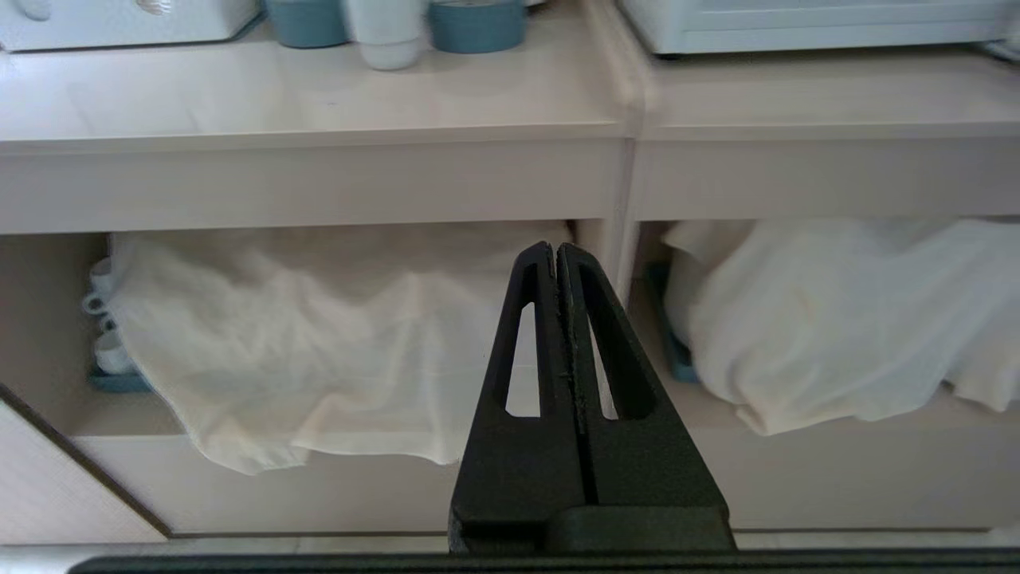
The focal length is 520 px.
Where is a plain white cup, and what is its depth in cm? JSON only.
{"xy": [115, 361], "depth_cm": 82.4}
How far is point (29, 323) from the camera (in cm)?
74.6
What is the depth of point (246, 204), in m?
0.499
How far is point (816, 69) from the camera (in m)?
0.518
